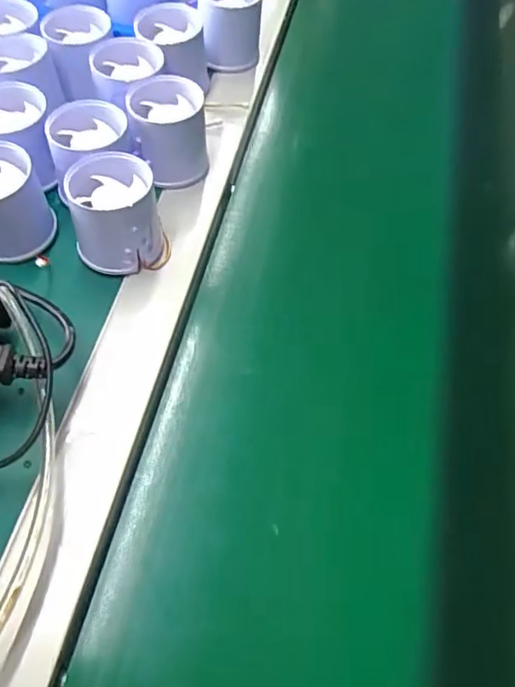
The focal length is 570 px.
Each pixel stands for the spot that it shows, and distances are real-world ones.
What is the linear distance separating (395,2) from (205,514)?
1.02 meters

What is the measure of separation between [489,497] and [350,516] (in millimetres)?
271

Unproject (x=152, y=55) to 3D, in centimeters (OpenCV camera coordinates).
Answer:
(-7.6, -20.6, 41.3)

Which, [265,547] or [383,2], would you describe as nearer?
[383,2]

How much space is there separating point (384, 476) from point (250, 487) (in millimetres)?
279

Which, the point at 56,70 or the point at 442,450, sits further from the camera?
the point at 442,450

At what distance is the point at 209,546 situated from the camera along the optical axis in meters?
1.21

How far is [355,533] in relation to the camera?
110.7 cm

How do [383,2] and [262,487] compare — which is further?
[262,487]

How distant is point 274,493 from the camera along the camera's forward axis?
3.959 ft

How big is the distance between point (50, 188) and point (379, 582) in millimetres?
946

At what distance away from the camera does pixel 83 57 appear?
0.41 meters

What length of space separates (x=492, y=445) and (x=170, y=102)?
2.870ft

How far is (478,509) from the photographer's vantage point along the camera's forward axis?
1.04m

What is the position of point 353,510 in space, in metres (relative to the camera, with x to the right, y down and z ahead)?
(0.194, 0.340, 1.166)

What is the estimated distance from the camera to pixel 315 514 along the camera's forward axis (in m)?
1.16

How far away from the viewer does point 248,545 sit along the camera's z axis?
1.21 meters

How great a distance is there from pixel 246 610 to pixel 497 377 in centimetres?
65.0

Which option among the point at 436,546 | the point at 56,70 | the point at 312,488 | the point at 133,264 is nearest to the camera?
the point at 133,264

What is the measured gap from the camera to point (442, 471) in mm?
1074

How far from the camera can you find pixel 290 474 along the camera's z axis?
1.22 meters

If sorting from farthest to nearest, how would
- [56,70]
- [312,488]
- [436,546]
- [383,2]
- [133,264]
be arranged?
1. [312,488]
2. [436,546]
3. [383,2]
4. [56,70]
5. [133,264]

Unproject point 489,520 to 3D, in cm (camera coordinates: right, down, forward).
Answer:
(41.1, 31.4, 103.2)
